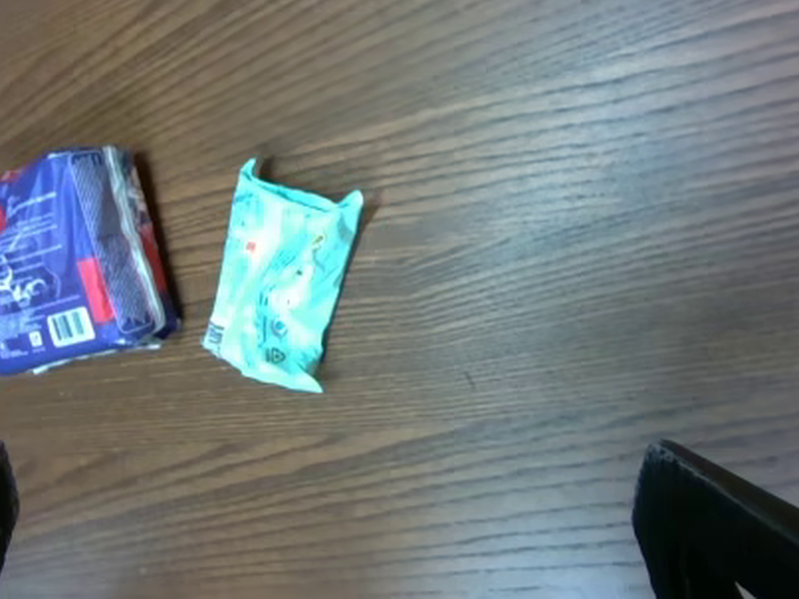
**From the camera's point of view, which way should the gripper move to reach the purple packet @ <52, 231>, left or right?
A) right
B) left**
B

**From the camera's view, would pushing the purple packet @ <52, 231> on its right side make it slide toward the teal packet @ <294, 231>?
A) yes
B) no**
B

